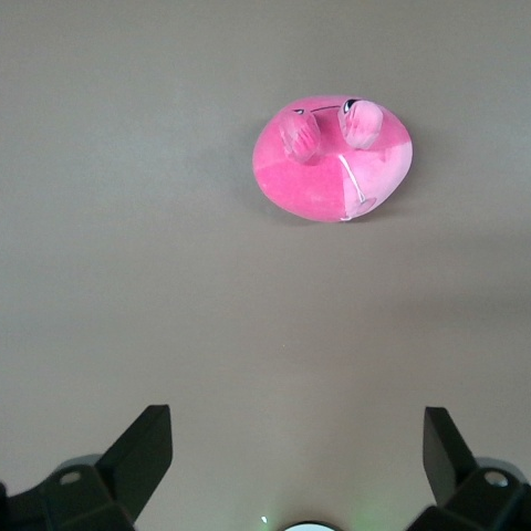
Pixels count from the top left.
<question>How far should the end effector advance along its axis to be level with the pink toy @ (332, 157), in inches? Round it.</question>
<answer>Approx. 12 inches</answer>
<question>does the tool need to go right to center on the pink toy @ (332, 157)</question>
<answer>Yes</answer>
